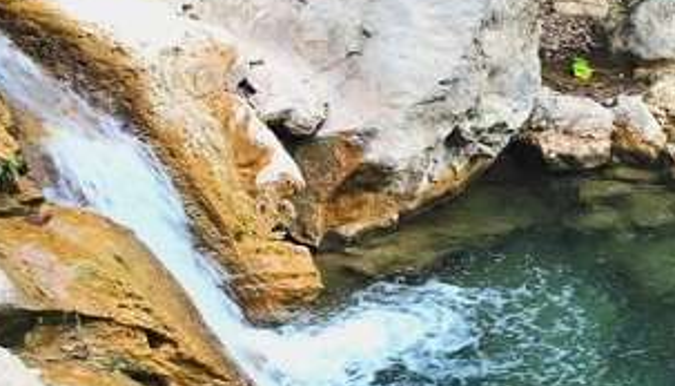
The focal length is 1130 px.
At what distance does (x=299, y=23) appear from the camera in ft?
31.5

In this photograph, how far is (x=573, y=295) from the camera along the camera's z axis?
860 cm

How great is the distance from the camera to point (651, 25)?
42.8 feet

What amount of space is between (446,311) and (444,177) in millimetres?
1886

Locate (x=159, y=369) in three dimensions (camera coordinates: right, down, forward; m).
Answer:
(-1.00, 1.00, 6.56)

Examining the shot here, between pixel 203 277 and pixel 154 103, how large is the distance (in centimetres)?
119

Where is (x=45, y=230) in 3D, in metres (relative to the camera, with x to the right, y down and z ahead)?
(-1.64, 0.23, 6.74)

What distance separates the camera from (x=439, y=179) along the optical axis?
32.0 feet

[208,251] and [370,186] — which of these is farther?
[370,186]

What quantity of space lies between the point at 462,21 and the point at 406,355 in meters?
3.30

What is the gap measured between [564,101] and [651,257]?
8.23ft

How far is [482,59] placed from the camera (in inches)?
384

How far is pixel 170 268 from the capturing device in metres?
7.52

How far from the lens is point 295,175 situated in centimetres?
847

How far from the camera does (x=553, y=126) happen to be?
10957mm

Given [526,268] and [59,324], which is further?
[526,268]

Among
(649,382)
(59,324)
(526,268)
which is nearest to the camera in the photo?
(59,324)

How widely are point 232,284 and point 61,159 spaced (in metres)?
1.39

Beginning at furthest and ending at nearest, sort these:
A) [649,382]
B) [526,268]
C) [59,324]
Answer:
[526,268] > [649,382] > [59,324]

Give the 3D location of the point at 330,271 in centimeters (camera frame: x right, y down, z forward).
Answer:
(-5, 60, 873)

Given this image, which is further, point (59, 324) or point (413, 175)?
point (413, 175)

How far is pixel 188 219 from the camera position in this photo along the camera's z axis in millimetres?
7808

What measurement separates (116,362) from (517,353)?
279cm
